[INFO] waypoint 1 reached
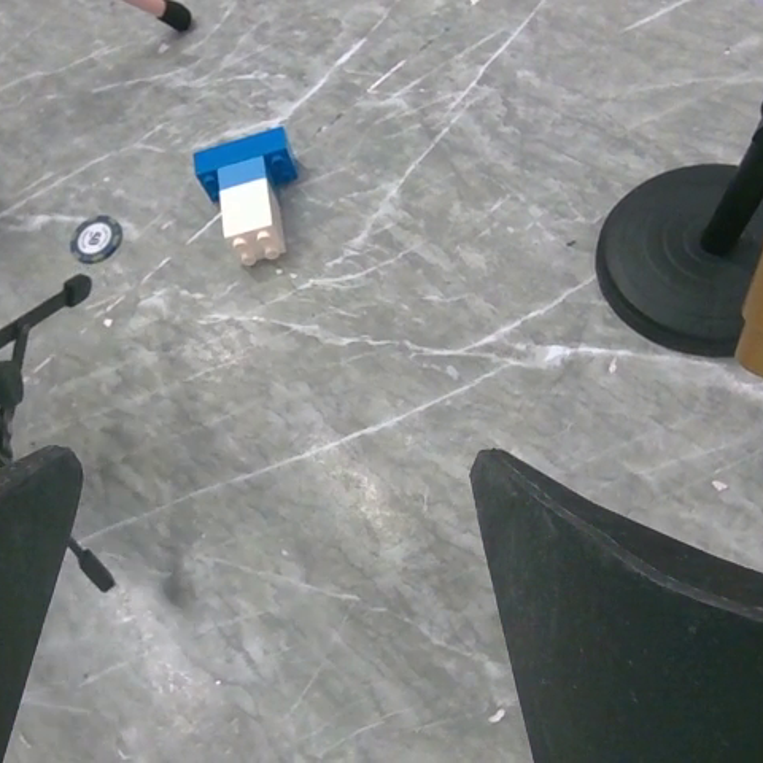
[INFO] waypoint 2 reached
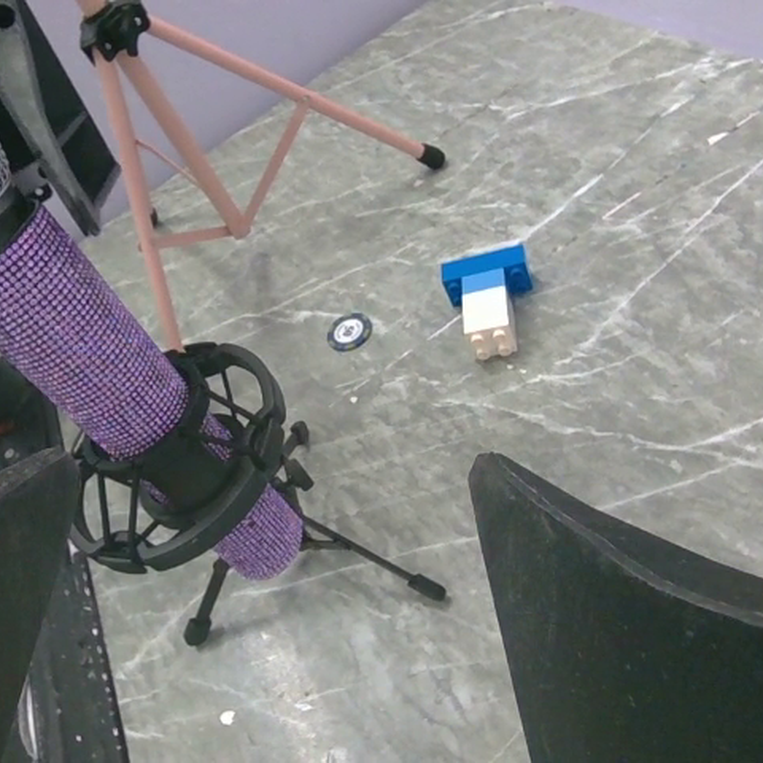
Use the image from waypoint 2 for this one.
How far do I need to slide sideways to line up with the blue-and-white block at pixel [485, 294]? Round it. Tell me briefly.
0.14 m to the right.
